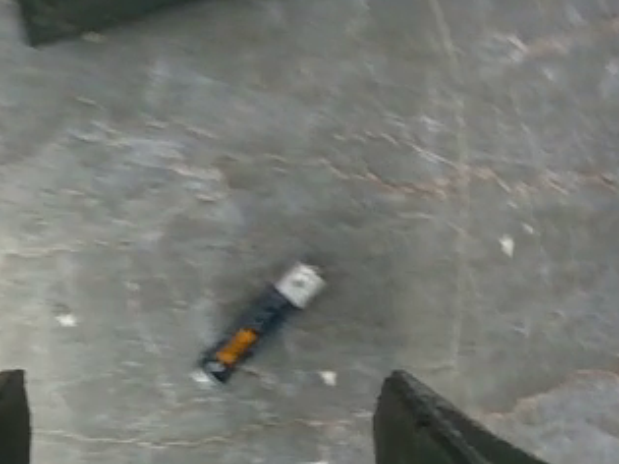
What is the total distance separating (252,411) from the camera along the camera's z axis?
226mm

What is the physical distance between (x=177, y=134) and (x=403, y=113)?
59mm

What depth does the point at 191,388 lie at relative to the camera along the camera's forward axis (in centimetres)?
22.5

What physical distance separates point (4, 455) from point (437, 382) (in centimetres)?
13.2

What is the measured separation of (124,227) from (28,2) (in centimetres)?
6.1

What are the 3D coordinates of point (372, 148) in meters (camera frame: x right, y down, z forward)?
(0.015, -0.021, 0.227)

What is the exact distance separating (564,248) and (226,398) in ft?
0.317

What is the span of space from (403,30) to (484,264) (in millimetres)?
64

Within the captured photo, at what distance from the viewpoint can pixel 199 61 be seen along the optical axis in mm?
225

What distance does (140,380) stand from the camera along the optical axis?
22.5 centimetres

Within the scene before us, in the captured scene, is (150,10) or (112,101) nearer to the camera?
(150,10)

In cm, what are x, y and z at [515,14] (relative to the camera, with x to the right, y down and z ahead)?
(5.2, -5.5, 22.8)

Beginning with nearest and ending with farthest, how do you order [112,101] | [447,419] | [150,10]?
[447,419], [150,10], [112,101]

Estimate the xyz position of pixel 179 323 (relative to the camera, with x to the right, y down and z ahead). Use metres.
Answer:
(-0.035, 0.025, 0.225)

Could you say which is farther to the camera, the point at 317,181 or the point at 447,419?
the point at 317,181

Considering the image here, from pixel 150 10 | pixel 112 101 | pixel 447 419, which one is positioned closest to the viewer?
pixel 447 419

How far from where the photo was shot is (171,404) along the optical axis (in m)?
0.225

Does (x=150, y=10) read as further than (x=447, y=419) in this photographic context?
Yes

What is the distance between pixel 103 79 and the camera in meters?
0.224

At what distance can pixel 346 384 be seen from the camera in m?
0.227

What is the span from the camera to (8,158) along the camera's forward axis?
0.223 metres

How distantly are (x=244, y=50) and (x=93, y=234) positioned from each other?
0.063m

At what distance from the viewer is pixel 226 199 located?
22.5 centimetres
